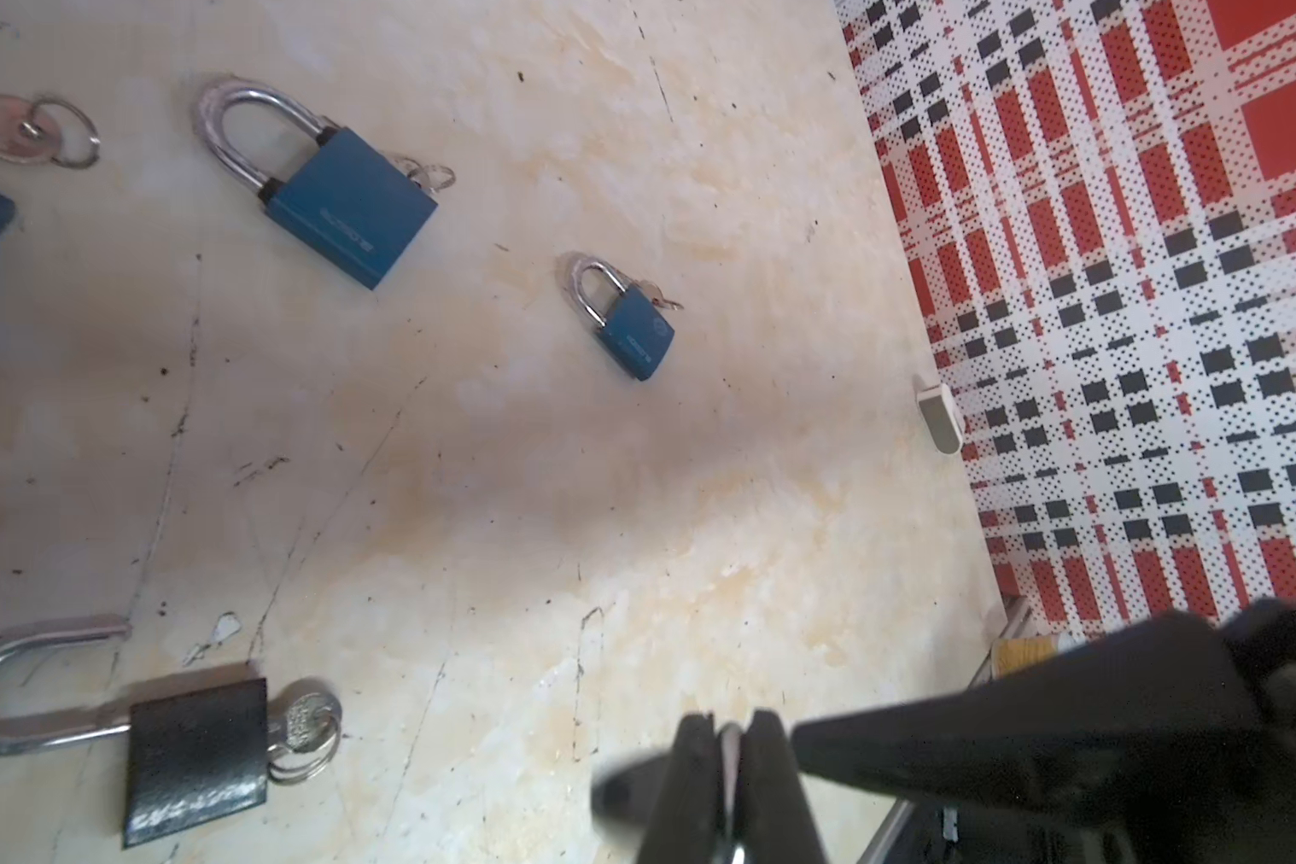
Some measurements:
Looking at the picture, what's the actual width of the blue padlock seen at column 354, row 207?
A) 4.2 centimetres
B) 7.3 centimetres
A
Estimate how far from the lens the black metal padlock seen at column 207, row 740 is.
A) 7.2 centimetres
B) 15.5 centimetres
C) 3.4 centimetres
B
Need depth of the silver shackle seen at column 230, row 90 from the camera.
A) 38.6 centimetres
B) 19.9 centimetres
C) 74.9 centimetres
B
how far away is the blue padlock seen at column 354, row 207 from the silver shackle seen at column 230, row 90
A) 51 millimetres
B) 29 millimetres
A
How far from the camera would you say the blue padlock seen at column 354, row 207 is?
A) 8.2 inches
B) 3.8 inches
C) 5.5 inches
A
